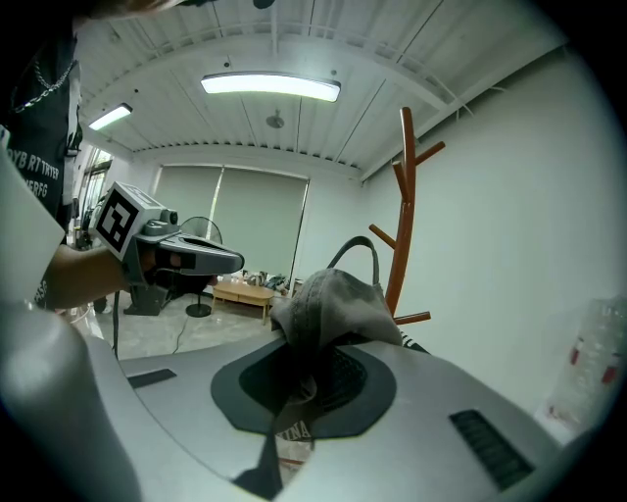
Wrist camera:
<question>What's the depth of the spot at <386, 226> in this frame?</question>
<answer>The camera is 6.2 feet from the spot at <386, 226>.</answer>
<question>What's the depth of the spot at <273, 216> in this frame?</question>
<answer>The camera is 9.0 feet from the spot at <273, 216>.</answer>
<question>What's the depth of the spot at <339, 188> in this frame?</question>
<answer>The camera is 9.0 feet from the spot at <339, 188>.</answer>
<question>What's the depth of the spot at <412, 271> in this frame?</question>
<answer>The camera is 4.3 feet from the spot at <412, 271>.</answer>
